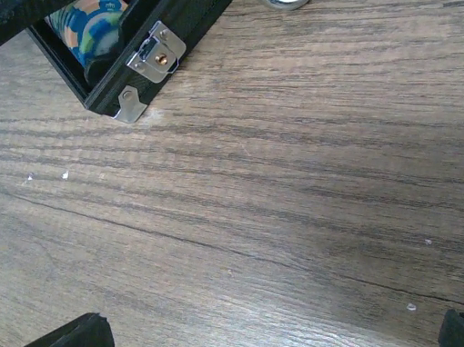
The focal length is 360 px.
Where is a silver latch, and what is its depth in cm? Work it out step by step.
Position in the image: (158, 54)
Endpoints: (143, 76), (174, 34)
Size in the image = sqrt((174 - 143)^2 + (76 - 34)^2) = 52 px
Actual size ≈ 2.6 cm
Depth = focal length * actual size / size in the image = 360 * 2.6 / 52 = 18.0 cm
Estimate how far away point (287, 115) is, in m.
0.173
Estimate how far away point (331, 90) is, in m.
0.166
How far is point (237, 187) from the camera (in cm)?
17.9
